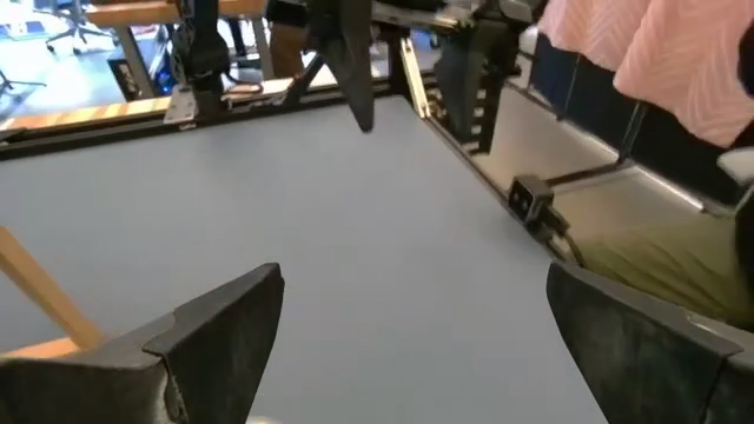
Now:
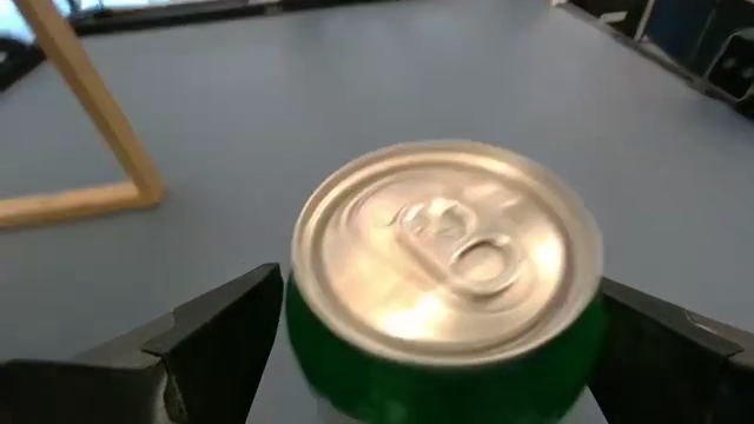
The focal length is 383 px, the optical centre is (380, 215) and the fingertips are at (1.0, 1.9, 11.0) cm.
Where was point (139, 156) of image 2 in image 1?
[72, 315]
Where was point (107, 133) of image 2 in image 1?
[41, 302]
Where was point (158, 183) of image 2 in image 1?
[94, 332]
